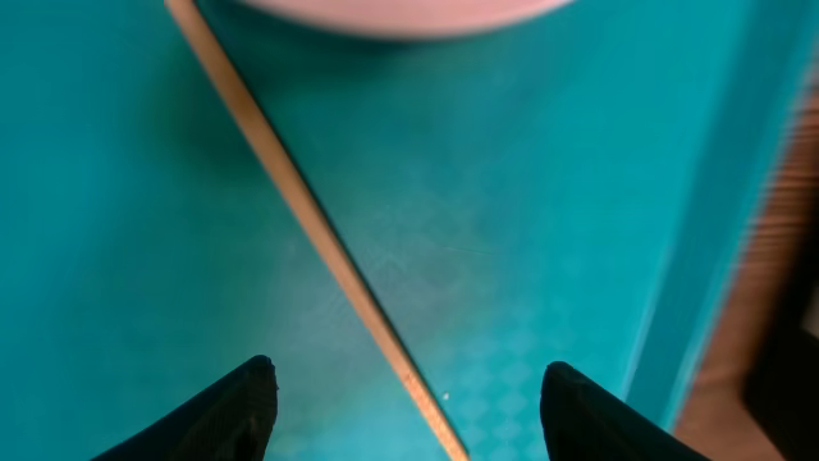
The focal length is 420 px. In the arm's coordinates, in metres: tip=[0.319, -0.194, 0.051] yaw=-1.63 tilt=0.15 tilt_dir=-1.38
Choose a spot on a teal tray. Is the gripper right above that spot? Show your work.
Teal tray: pixel (535, 159)
Spot straight below the gripper: (385, 264)
Error right in the picture ≈ 0.050 m
Error up in the picture ≈ 0.036 m
Picture right, in the arm's axes = (cos(yaw), sin(yaw)) = (cos(-1.63), sin(-1.63)) = (-0.059, -0.998)
Picture up, in the arm's axes = (-sin(yaw), cos(yaw)) = (0.998, -0.059)
Move = error right × picture right + error up × picture up = 0.050 × (-0.059, -0.998) + 0.036 × (0.998, -0.059) = (0.033, -0.052) m
Target = tip + move = (0.319, -0.194) + (0.033, -0.052) = (0.352, -0.246) m
Length of the move = √(0.033² + (-0.052)²) = 0.062 m
Lined up (within 0.02 m)? 0.062 ≥ 0.02, so no
